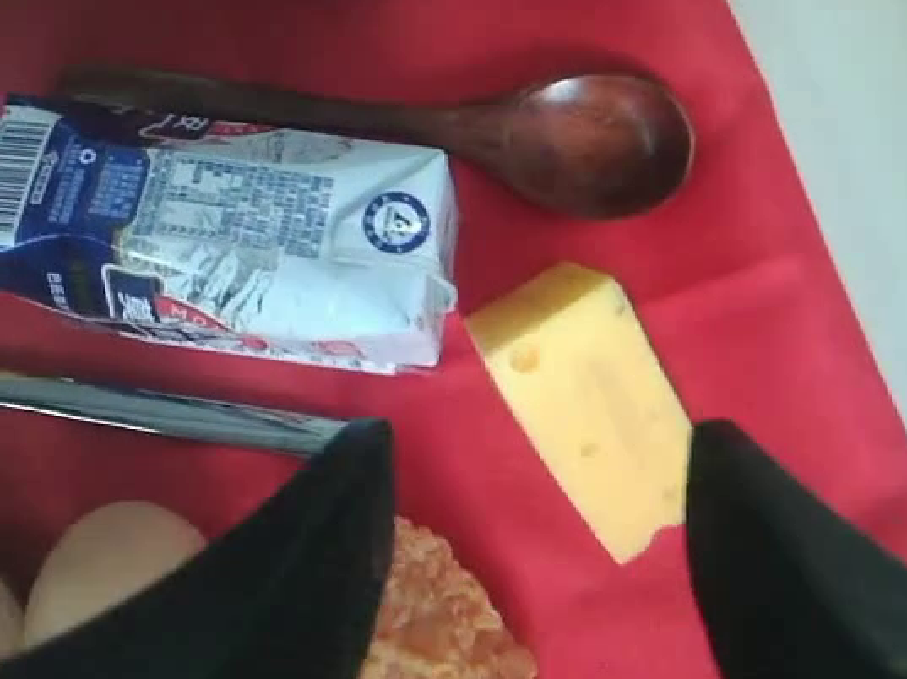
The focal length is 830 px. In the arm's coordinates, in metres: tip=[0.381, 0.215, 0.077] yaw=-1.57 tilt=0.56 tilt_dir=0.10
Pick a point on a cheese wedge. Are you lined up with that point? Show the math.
Cheese wedge: pixel (583, 399)
Spot straight below the gripper: (554, 459)
Offset right in the picture: about 0.006 m
Offset up in the picture: about 0.013 m
Picture right, in the arm's axes = (cos(yaw), sin(yaw)) = (cos(-1.57), sin(-1.57)) = (0.001, -1.000)
Picture up, in the arm's axes = (-sin(yaw), cos(yaw)) = (1.000, 0.001)
Move = offset right * picture right + offset up * picture up = 0.006 * (0.001, -1.000) + 0.013 * (1.000, 0.001) = (0.013, -0.006) m
New position = tip + move = (0.381, 0.215) + (0.013, -0.006) = (0.394, 0.209) m
Distance to move = sqrt(0.013^2 + (-0.006)^2) = 0.014 m
Lined up (within 0.02 m)? 0.014 < 0.02, so yes
